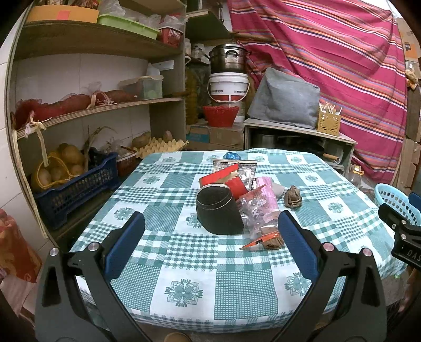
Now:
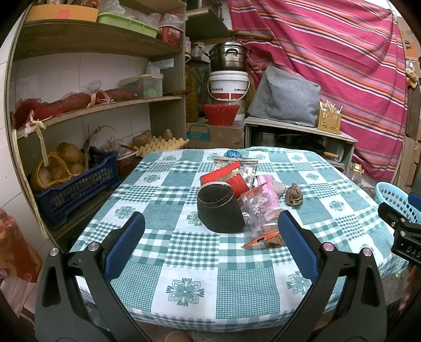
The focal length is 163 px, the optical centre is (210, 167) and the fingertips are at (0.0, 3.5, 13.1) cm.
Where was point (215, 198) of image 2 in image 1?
[214, 200]
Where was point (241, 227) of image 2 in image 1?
[240, 228]
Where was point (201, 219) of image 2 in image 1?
[200, 220]
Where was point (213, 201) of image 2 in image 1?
[212, 203]
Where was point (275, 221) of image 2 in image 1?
[273, 223]
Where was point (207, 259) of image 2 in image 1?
[205, 261]
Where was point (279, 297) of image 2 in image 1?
[277, 299]
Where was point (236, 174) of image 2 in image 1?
[235, 176]
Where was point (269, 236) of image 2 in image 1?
[267, 237]
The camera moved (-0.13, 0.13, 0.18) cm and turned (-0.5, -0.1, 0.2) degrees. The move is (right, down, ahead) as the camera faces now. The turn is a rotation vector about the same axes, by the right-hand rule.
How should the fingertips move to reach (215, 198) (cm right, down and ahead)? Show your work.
In image 1: (214, 200)
Lens distortion: small
Corrected for the turn = (214, 200) rotated by (0.5, 0.1, -0.2) degrees = (214, 199)
Parallax in x = 214 − 215 = -1 px, too small to triangulate
Depth by eye ≈ 23.9 cm
Right of the camera = (x − centre x) × depth / focal length = (215 − 210) × 23.9 / 163 = 0.7 cm
Down from the camera = (y − centre y) × depth / focal length = (198 − 167) × 23.9 / 163 = 4.5 cm
From the fingertips = (right, down, depth) − fingertips = (0.7, 4.5, 23.9) − (0.0, 3.5, 13.1) = (0.7, 1.0, 10.8) cm
Between the fingers? no
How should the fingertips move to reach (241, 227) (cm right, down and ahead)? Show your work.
In image 1: (240, 228)
Lens distortion: small
Corrected for the turn = (240, 228) rotated by (0.5, 0.1, -0.2) degrees = (240, 226)
Parallax in x = 240 − 241 = -1 px, too small to triangulate
Depth by eye ≈ 25.1 cm
Right of the camera ≈ 5.1 cm
Down from the camera ≈ 9.8 cm
From the fingertips = (right, down, depth) − fingertips = (5.1, 9.8, 25.1) − (0.0, 3.5, 13.1) = (5.1, 6.3, 12.0) cm
Between the fingers? no
